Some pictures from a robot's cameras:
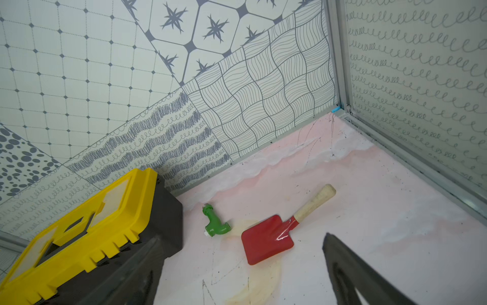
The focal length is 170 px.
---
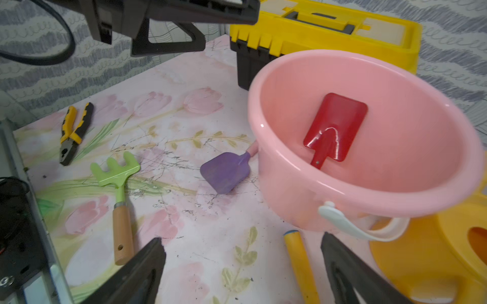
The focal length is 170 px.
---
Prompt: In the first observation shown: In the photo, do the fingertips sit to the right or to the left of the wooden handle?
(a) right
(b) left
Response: b

